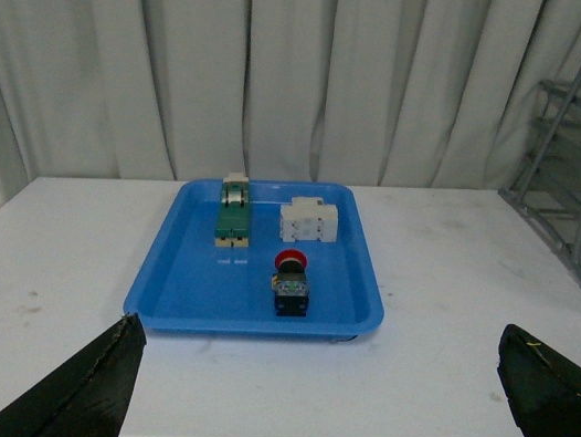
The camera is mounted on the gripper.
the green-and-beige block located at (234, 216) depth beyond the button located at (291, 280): 5 inches
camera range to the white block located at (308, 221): 23 inches
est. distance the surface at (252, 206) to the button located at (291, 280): 9 inches
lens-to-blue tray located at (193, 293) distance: 20 inches
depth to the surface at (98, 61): 26 inches
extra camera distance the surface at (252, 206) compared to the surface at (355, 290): 7 inches
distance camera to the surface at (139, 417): 14 inches
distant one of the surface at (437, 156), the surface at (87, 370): the surface at (437, 156)
